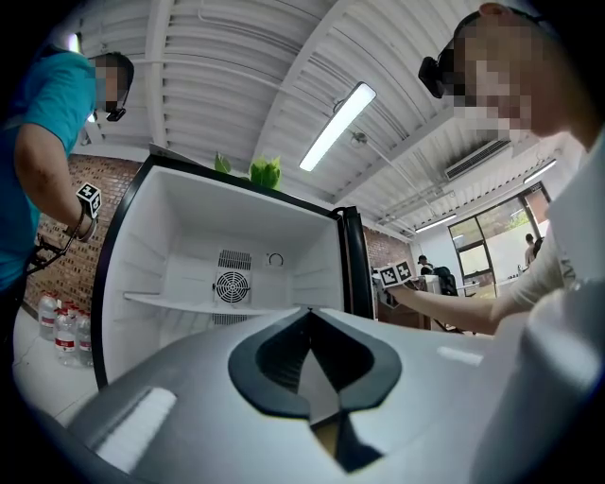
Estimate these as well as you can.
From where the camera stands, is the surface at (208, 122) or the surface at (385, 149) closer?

The surface at (208, 122) is closest.

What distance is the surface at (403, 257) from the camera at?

It's 3.72 m away.

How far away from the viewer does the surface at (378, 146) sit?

Looks like 1.76 m.

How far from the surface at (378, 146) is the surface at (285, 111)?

My estimate is 1.38 m.

